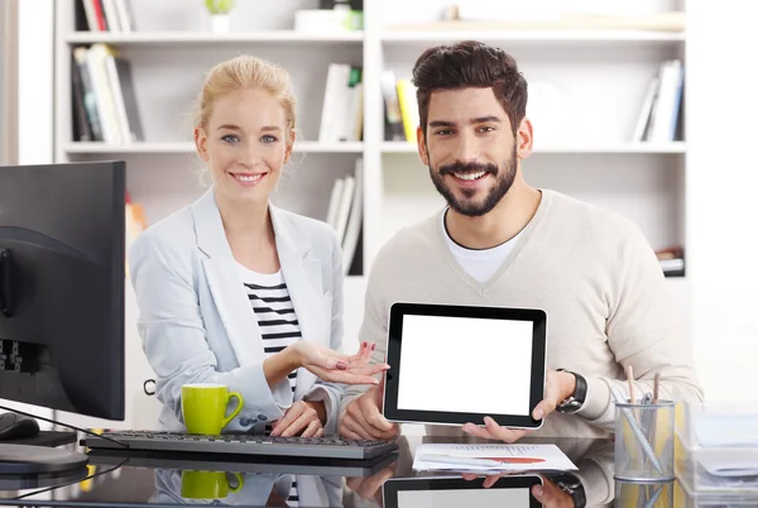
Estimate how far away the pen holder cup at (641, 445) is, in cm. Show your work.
Edges: (644, 403), (644, 481)
Physical size parallel to the image plane ≈ 10.7 cm
Size in pixels = 481 - 403 = 78 px
Focal length ≈ 1790 px
Depth = focal length * physical size / size in pixels = 1790 * 10.7 / 78 = 245.6 cm
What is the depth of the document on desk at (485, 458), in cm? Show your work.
Edges: (412, 460), (572, 461)
Physical size parallel to the image plane ≈ 22.9 cm
Size in pixels = sqrt((572 - 412)^2 + (461 - 460)^2) = 160 px
Depth = focal length * physical size / size in pixels = 1790 * 22.9 / 160 = 256.2 cm
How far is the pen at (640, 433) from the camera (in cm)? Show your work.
Edges: (615, 392), (661, 474)
Physical size parallel to the image plane ≈ 12.9 cm
Size in pixels = sqrt((661 - 615)^2 + (474 - 392)^2) = 94 px
Depth = focal length * physical size / size in pixels = 1790 * 12.9 / 94 = 245.6 cm
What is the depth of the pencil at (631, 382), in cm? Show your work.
Edges: (628, 365), (633, 404)
Physical size parallel to the image plane ≈ 5.4 cm
Size in pixels = sqrt((633 - 628)^2 + (404 - 365)^2) = 39 px
Depth = focal length * physical size / size in pixels = 1790 * 5.4 / 39 = 247.8 cm
